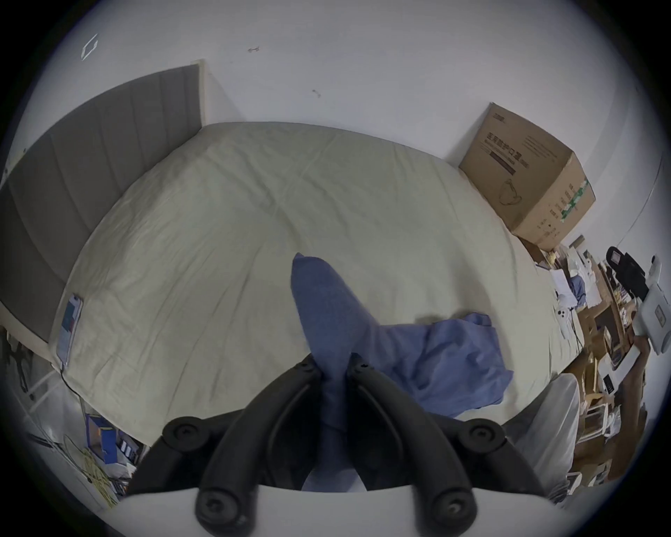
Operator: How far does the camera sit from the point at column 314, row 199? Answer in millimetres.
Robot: 437 millimetres
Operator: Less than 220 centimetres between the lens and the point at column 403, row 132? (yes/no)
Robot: yes
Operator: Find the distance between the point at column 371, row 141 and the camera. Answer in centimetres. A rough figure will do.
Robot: 80 centimetres
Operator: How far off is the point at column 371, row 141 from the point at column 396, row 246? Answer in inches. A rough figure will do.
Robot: 27 inches
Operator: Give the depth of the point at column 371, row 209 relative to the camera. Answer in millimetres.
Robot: 458 millimetres
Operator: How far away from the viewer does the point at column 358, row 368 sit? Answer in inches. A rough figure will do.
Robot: 3 inches
